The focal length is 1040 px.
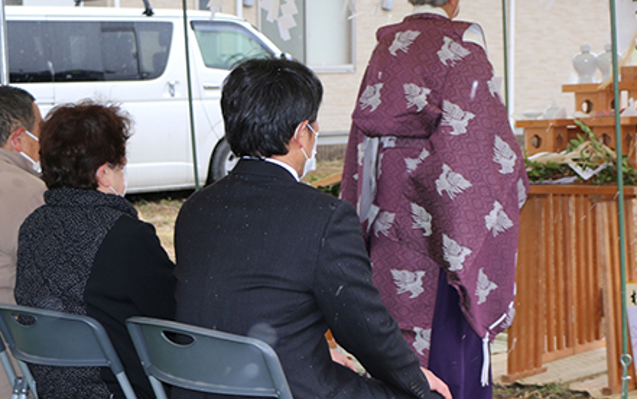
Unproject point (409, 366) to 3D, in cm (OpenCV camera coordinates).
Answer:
(18, 33, 209)

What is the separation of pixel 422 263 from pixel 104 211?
1.33m

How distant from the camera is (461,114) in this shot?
3270 millimetres

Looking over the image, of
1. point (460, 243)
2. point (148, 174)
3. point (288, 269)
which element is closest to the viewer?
point (288, 269)

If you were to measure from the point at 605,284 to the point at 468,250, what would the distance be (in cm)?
88

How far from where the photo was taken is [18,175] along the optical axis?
110 inches

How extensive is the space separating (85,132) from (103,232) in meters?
0.25

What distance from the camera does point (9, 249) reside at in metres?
2.72

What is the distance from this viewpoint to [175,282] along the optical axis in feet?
7.48

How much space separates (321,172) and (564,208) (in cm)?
618

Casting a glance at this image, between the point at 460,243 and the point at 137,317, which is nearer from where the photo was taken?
the point at 137,317

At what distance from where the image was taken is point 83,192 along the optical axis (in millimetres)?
2377

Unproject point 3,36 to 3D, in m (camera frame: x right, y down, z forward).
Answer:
(-1.49, -0.77, 4.93)

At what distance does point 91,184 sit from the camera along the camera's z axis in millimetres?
2407

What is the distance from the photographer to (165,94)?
9.45m

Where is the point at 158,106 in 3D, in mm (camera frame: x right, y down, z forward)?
(-1454, -845, 9416)

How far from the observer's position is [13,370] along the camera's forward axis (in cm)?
257

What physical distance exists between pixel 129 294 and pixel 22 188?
0.61m

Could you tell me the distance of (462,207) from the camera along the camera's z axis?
3.28 m

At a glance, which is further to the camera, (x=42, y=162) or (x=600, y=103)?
(x=600, y=103)

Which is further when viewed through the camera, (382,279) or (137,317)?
(382,279)

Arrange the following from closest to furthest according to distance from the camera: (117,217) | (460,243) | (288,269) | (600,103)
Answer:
(288,269) < (117,217) < (460,243) < (600,103)

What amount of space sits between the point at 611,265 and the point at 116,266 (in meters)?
2.30
